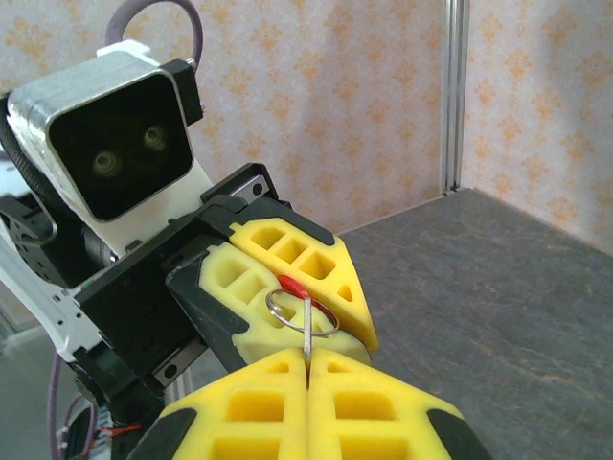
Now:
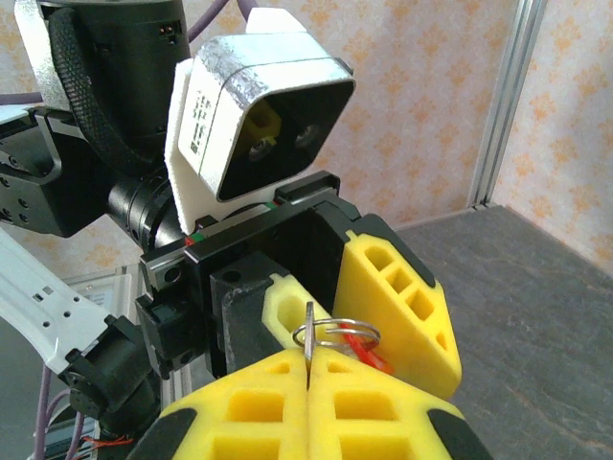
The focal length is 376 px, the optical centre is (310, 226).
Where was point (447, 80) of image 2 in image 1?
[395, 82]
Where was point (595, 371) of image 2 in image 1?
[552, 317]
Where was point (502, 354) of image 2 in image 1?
[468, 314]
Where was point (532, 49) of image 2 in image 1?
[466, 43]
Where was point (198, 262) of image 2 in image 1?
moved
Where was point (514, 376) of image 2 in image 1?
[479, 331]
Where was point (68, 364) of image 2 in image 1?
[74, 359]
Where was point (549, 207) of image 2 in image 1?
[508, 182]
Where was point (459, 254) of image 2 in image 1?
[429, 235]
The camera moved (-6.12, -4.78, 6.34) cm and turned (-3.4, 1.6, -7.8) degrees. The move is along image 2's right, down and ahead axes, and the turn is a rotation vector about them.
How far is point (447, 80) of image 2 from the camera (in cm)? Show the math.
Match in image 1: (395, 82)
Lens distortion: small
With the camera's turn undone = (395, 82) rotated by (3.4, -1.6, 7.8) degrees = (407, 69)
Shift in x = 407 - 447 = -40 px
Pixels from centre = 407 - 310 = 97 px
Depth = (focal length * move right - pixels from centre * move ahead) / shift = (376 * (-6.12) - 97 * 6.34) / (-40) = (-2301.12 - 614.98) / (-40) = -2916.1 / (-40) = 72.9 cm
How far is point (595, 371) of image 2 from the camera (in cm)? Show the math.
Match in image 1: (552, 317)
Lens distortion: small
With the camera's turn undone = (552, 317) rotated by (3.4, -1.6, 7.8) degrees = (521, 323)
Shift in x = 521 - 595 = -74 px
Pixels from centre = 521 - 310 = 211 px
Depth = (focal length * move right - pixels from centre * move ahead) / shift = (376 * (-6.12) - 211 * 6.34) / (-74) = (-2301.12 - 1337.74) / (-74) = -3638.86 / (-74) = 49.2 cm
